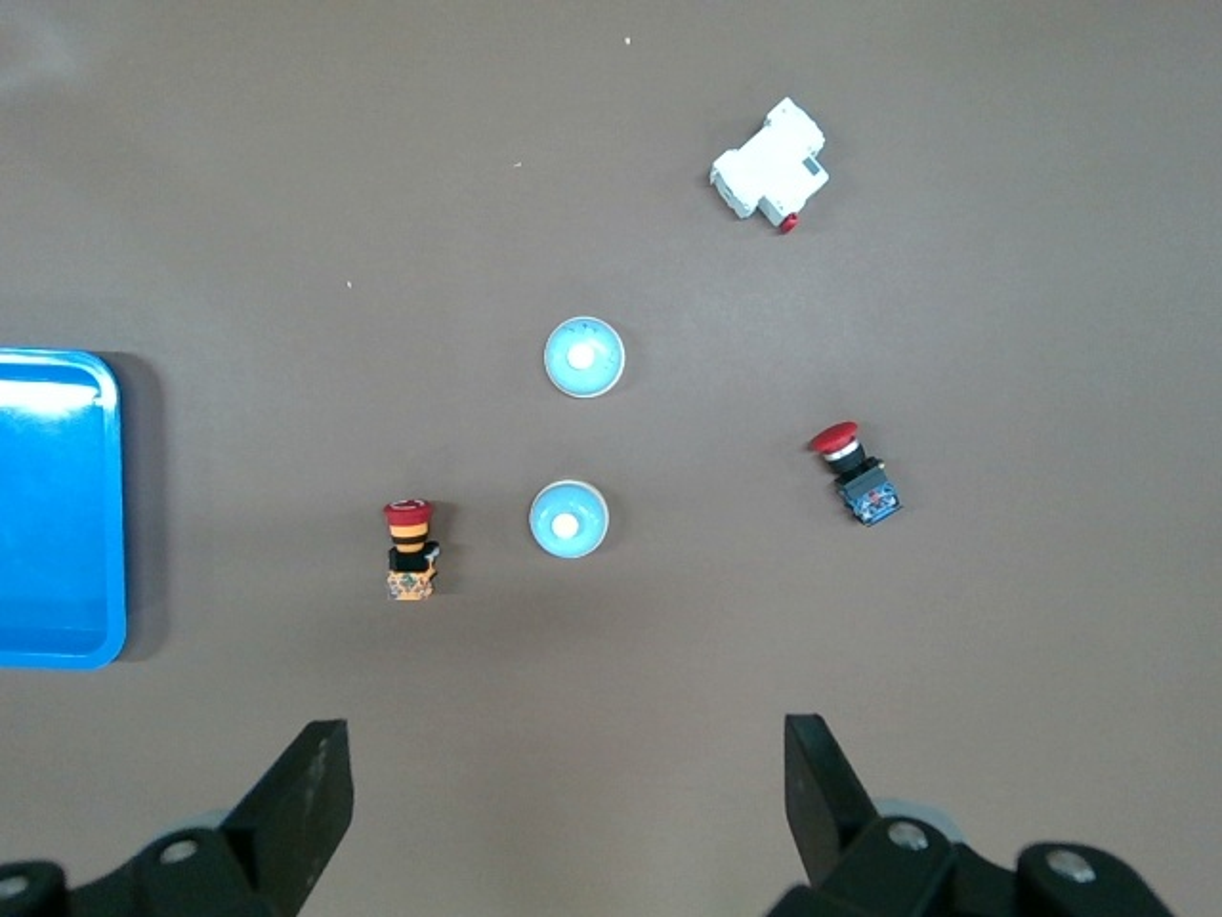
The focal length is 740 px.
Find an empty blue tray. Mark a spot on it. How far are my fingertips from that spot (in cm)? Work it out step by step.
Where the fingertips would meet: pixel (566, 730), depth ~ 16.4 cm
Empty blue tray: pixel (56, 509), depth ~ 62.6 cm
Forward = object depth - fingertip depth = 62.6 - 16.4 = 46.2 cm
Right of the fingertips ~ -46.8 cm
Down from the fingertips ~ -1.9 cm
Straight-line distance = sqrt(forward**2 + right**2 + down**2) = sqrt(46.2**2 + (-46.8)**2 + (-1.9)**2) = 65.8 cm
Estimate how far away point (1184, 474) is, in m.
0.588
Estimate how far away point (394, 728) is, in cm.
63.7
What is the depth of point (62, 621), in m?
0.637
